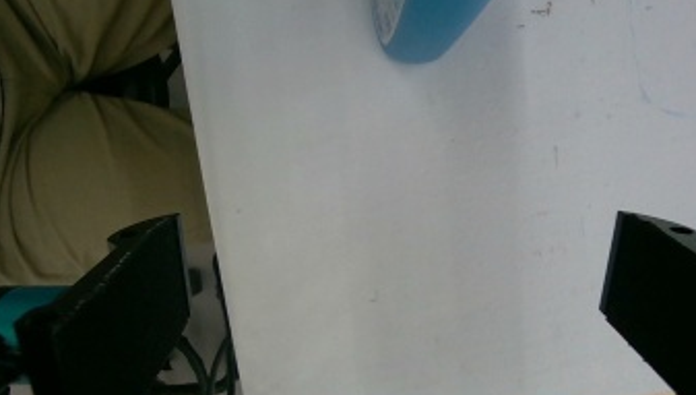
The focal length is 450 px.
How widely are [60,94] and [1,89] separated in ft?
0.190

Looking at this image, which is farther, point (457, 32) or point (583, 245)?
point (583, 245)

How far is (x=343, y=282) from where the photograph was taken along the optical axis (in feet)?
1.001

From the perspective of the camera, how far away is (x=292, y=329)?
306 mm

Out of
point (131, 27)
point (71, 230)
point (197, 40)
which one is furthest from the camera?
point (131, 27)

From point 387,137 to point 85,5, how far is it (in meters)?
0.318

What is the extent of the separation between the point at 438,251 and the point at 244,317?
0.458 ft

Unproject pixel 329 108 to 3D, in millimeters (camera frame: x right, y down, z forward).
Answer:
(-12, -59, 299)

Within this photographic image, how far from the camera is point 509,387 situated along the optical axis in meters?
0.313

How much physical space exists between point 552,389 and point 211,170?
281 millimetres

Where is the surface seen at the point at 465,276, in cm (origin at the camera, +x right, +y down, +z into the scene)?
(8.1, 5.4, 30.8)

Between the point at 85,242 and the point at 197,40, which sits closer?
the point at 197,40

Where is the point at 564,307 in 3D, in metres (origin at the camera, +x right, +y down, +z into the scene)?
(0.151, 0.076, 0.311)

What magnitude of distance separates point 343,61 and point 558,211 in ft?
0.585

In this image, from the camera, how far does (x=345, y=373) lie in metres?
0.308

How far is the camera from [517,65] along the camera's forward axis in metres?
0.302

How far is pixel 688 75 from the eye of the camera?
306mm

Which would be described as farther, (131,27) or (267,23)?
(131,27)

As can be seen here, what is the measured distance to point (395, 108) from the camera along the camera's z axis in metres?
0.300

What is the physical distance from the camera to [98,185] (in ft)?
1.343

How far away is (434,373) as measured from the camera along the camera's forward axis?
31.0 cm

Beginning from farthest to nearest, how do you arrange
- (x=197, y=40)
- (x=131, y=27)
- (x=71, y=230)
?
(x=131, y=27) > (x=71, y=230) > (x=197, y=40)

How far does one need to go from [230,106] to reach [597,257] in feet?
0.890
